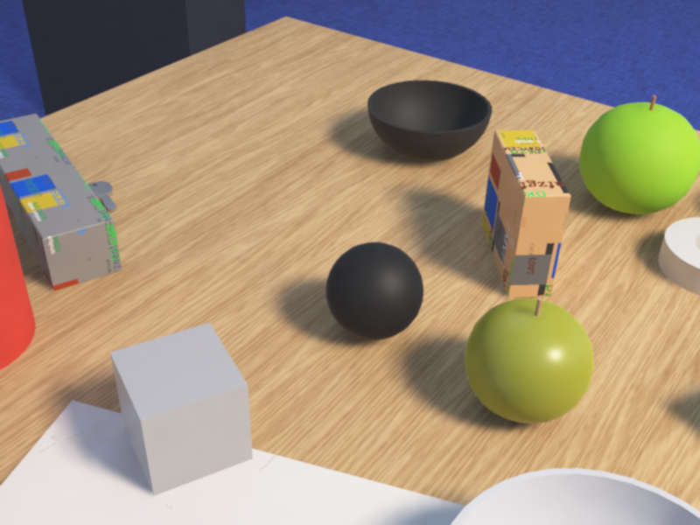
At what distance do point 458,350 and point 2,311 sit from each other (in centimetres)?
25.5

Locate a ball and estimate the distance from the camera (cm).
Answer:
[374, 290], 45.6 cm

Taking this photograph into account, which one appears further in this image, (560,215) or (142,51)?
(142,51)

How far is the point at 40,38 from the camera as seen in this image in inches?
81.79

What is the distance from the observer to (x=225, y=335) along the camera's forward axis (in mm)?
492

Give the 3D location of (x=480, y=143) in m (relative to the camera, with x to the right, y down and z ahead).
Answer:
(0.110, -0.099, 0.700)

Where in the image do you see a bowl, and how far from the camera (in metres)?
(429, 115), 0.712 metres

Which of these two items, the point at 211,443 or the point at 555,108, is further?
the point at 555,108

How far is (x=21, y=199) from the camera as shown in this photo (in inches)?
21.13

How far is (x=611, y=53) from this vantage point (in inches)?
105.65

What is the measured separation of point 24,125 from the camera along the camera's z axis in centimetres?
62.2

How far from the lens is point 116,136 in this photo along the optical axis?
2.286 feet

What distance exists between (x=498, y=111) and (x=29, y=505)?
20.63 inches

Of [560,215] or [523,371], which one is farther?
[560,215]

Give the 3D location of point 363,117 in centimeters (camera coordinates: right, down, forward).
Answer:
(1.2, -12.8, 73.6)

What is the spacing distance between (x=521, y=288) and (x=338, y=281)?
0.421 ft

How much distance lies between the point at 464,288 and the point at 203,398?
0.709ft

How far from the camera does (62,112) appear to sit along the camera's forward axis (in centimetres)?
73.1

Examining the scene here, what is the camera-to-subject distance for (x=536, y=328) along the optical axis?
411mm

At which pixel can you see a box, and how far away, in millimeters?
[524, 213], 491 millimeters
